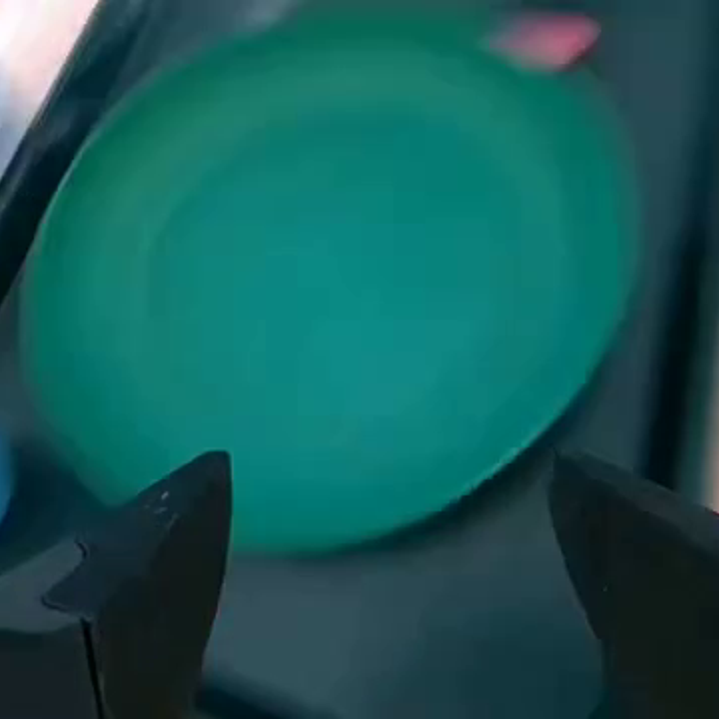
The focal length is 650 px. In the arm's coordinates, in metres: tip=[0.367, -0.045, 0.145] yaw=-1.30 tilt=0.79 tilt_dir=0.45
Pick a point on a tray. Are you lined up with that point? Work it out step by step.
Tray: pixel (424, 626)
Where the gripper would land if it went straight down: (434, 576)
Gap right in the picture ≈ -0.005 m
Gap up in the picture ≈ -0.017 m
Picture right, in the arm's axes = (cos(yaw), sin(yaw)) = (cos(-1.30), sin(-1.30)) = (0.267, -0.964)
Picture up, in the arm's axes = (-sin(yaw), cos(yaw)) = (0.964, 0.267)
Move = gap right · picture right + gap up · picture up = -0.005 · (0.267, -0.964) + (-0.017) · (0.964, 0.267) = (-0.018, 0.000) m
Goal = tip + move = (0.367, -0.045) + (-0.018, 0.000) = (0.349, -0.045) m
Distance to move = √((-0.018)² + 0.000²) = 0.018 m
Lined up (within 0.02 m)? 0.018 < 0.02, so yes
